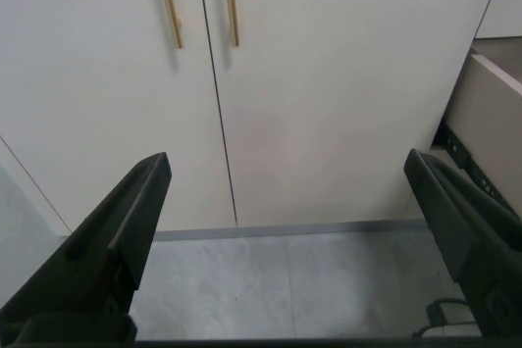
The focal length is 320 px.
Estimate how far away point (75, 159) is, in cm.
59.4
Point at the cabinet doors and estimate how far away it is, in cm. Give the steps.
Position in the image: (326, 103)
Edge pixels: (223, 110), (443, 110)
Size in the image = 443 - 223 = 220 px
Real size ≈ 39.8 cm
Depth = focal length · real size / size in the image = 320 · 39.8 / 220 = 57.9 cm
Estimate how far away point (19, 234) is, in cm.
62.3
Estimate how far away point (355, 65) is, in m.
0.51
